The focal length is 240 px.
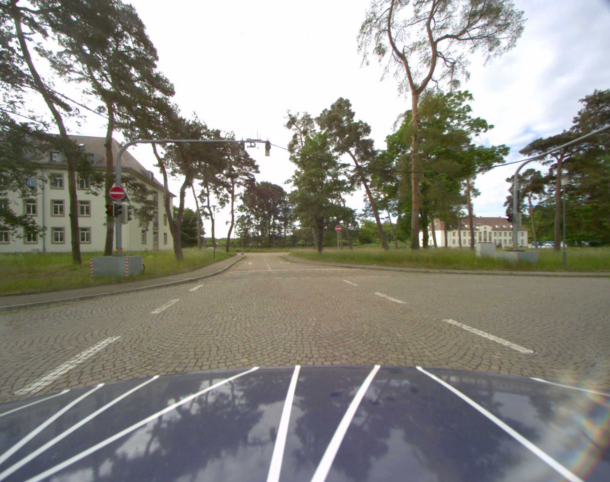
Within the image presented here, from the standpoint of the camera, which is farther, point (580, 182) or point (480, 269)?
point (580, 182)

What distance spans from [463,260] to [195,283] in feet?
54.1

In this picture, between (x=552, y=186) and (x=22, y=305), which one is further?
(x=552, y=186)

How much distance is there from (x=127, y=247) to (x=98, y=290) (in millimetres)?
27239

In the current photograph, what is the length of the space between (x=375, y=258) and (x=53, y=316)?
1741 cm

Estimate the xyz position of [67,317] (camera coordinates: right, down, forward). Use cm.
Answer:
(-589, 188, 560)

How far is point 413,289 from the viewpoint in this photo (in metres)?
9.20

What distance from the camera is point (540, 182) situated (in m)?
25.9

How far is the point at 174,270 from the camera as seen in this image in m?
14.1

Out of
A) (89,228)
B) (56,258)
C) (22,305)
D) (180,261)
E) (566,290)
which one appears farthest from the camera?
(89,228)

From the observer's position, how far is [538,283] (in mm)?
10617

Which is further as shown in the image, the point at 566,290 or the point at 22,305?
the point at 566,290

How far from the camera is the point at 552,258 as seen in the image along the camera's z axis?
14963 mm

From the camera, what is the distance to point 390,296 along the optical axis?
7.95 metres

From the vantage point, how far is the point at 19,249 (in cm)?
2851

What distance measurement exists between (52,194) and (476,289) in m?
44.5

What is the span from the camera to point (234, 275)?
546 inches

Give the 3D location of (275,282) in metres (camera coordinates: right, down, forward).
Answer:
(-1.37, 1.90, 10.72)

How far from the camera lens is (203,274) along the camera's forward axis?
44.8ft

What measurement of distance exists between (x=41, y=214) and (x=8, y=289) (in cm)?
3238

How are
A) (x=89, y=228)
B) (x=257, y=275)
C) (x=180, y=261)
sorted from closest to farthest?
(x=257, y=275) < (x=180, y=261) < (x=89, y=228)

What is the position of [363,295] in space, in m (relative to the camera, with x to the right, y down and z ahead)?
(1.95, 1.86, 8.00)

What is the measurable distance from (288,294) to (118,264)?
774cm
